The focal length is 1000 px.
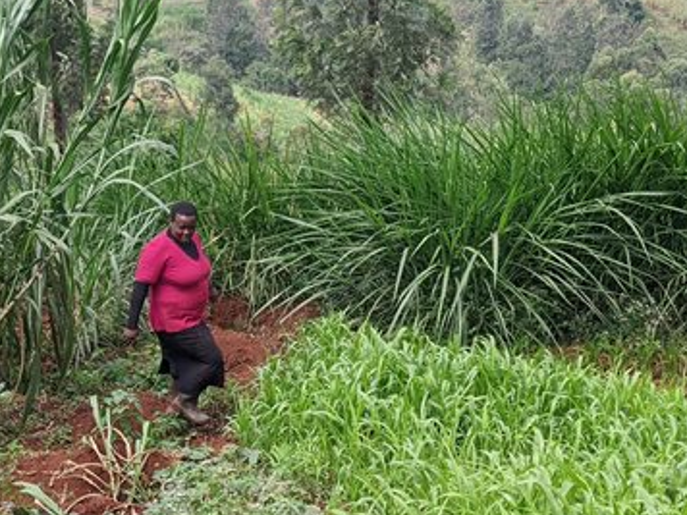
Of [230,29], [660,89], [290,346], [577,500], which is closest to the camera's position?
[577,500]

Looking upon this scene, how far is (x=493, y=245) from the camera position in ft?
18.9

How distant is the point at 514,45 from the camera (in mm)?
40865

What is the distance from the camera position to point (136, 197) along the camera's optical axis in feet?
18.8

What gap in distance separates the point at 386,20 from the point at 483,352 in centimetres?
737

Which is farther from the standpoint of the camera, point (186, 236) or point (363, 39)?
point (363, 39)

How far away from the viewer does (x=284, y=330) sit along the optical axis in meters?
5.93

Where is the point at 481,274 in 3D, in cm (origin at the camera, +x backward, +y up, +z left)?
(-585, -10, -80)

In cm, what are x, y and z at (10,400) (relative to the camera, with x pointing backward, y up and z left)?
(-408, -59, 137)

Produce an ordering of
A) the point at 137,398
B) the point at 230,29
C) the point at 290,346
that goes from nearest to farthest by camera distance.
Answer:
the point at 137,398 < the point at 290,346 < the point at 230,29

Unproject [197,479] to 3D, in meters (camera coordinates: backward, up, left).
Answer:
(-3.59, -0.80, 0.53)

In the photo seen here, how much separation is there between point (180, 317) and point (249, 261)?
2.02 m

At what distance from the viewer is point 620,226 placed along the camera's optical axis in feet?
20.5

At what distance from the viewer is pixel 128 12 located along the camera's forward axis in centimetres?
412

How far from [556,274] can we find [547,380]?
5.51 feet

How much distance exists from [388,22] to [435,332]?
6585 mm

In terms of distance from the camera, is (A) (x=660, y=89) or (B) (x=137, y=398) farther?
(A) (x=660, y=89)

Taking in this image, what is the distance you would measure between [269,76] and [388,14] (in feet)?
83.1

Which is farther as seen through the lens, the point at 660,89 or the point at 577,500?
the point at 660,89

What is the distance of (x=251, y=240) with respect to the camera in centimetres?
645

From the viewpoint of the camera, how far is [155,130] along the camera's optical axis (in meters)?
6.12

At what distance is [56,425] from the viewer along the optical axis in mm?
4075

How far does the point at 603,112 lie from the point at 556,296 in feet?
4.46
